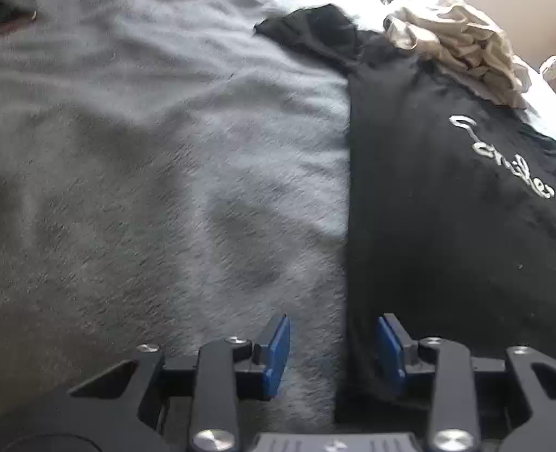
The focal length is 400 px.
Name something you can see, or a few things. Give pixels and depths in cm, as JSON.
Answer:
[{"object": "grey fleece bedspread", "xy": [125, 161], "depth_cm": 21.8}, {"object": "flat black printed T-shirt", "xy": [465, 205], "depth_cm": 32.1}]

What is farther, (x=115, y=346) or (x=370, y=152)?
(x=370, y=152)

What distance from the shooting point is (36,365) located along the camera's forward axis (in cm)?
13.8

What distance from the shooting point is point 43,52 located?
10.26 inches

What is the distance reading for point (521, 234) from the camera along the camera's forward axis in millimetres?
330

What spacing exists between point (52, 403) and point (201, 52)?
341mm

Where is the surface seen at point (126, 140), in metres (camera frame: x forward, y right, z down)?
(0.228, -0.092, -0.051)

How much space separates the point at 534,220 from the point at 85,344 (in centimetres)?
41.0

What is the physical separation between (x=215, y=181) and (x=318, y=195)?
0.07 metres

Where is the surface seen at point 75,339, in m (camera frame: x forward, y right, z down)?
(0.150, -0.086, 0.046)

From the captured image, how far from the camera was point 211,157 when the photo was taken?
0.810 ft

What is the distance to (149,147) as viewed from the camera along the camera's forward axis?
0.758ft

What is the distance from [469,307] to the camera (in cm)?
23.6

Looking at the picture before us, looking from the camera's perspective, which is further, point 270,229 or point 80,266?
point 270,229

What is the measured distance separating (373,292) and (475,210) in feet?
0.56

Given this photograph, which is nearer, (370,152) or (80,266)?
(80,266)

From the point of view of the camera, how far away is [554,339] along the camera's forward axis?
248mm

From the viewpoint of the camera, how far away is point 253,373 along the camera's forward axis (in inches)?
3.81
